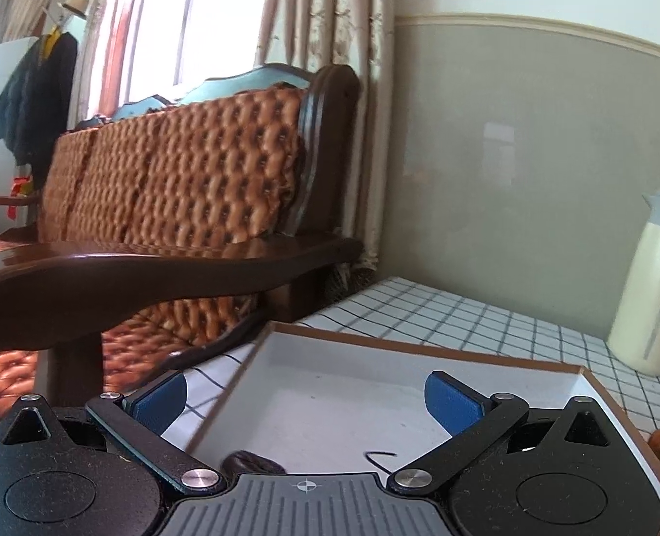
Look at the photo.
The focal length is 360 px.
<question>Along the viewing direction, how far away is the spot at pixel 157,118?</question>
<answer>84.6 centimetres</answer>
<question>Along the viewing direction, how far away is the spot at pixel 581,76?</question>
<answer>47.2 centimetres</answer>
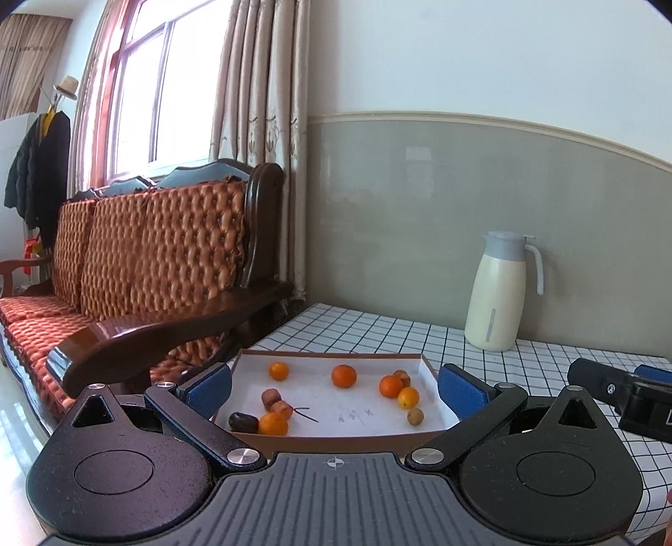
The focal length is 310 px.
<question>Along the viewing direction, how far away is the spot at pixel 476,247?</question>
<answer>74.9 centimetres</answer>
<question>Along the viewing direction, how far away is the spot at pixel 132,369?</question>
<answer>40.9 centimetres</answer>
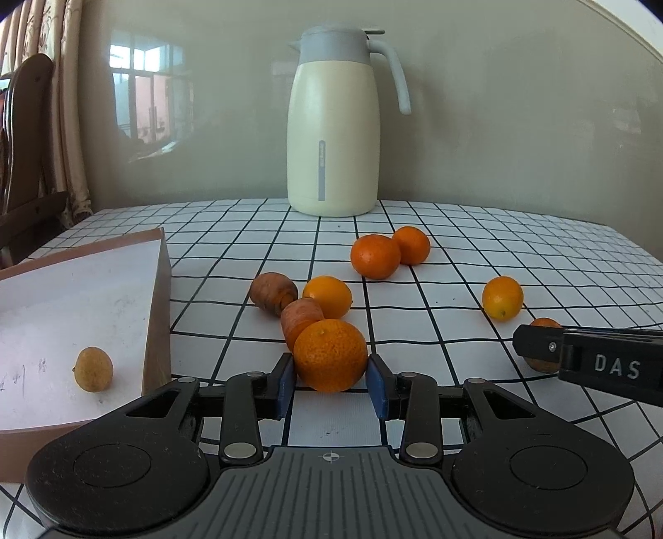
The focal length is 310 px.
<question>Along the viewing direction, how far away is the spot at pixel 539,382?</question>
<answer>15.7 centimetres</answer>
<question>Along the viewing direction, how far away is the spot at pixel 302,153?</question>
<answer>37.5 centimetres</answer>
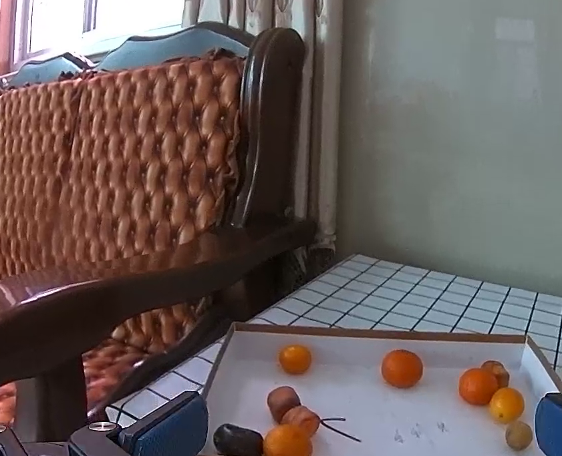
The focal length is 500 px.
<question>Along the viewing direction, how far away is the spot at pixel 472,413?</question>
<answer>43.2 centimetres</answer>
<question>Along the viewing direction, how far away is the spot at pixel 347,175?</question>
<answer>91.8 centimetres</answer>
